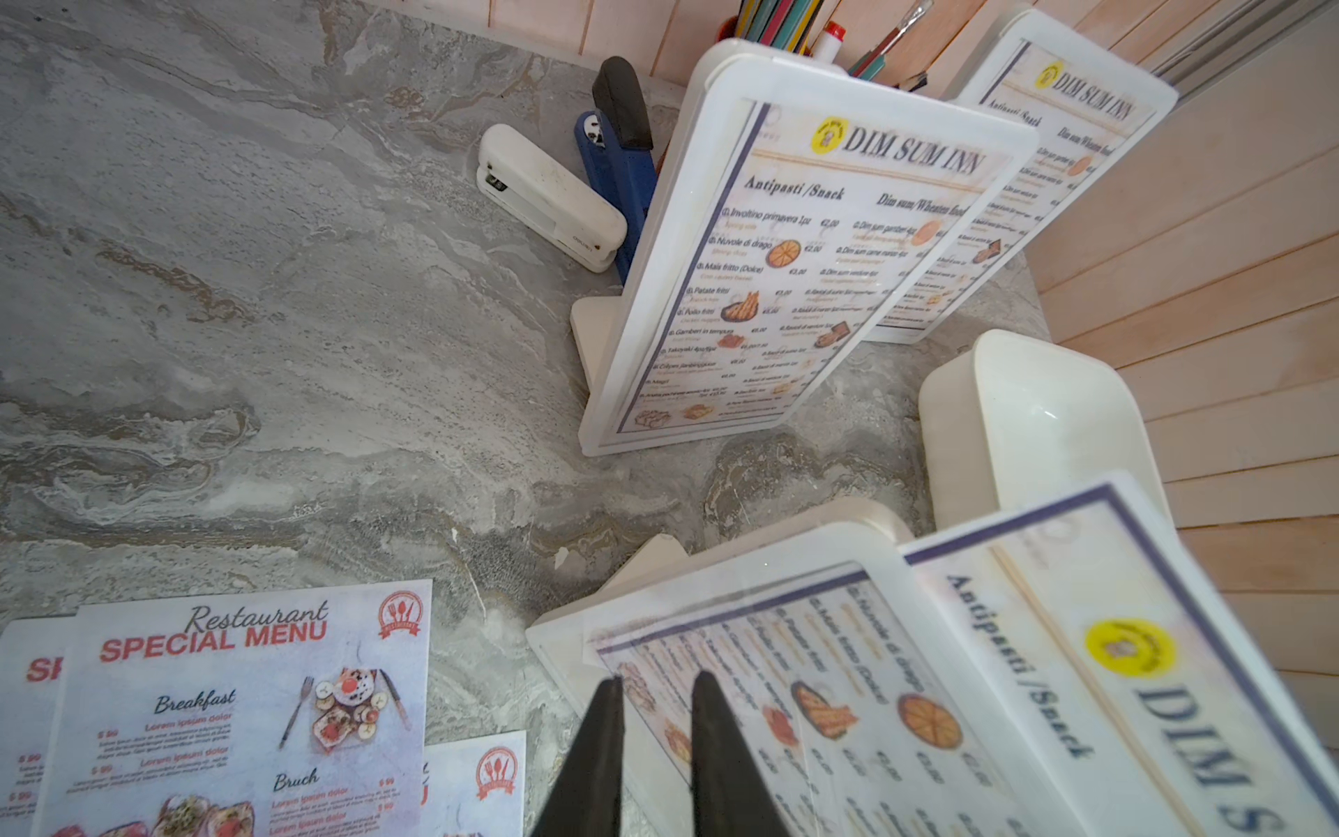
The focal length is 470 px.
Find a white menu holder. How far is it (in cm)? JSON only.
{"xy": [825, 178], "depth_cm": 17.5}
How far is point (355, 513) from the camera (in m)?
0.25
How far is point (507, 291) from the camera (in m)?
0.31
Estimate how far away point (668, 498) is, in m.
0.32
